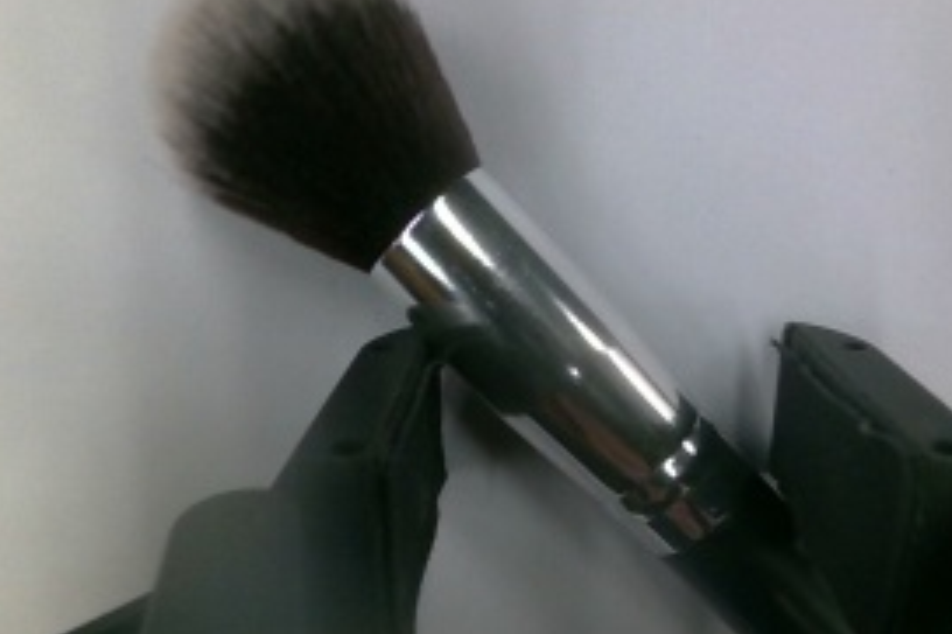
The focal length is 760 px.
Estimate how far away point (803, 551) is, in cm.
8.4
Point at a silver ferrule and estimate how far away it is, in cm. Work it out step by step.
Pixel: (530, 338)
Edges: (421, 217), (705, 531)
Span in pixels = √((705 − 421)² + (531 − 217)²) = 423 px
Real span ≈ 4.5 cm
Depth = focal length × real span ÷ span in pixels = 760 × 4.5 ÷ 423 = 8.1 cm
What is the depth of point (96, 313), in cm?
10.7
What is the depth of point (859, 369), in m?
0.08
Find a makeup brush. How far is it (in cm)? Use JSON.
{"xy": [316, 134], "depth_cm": 7.8}
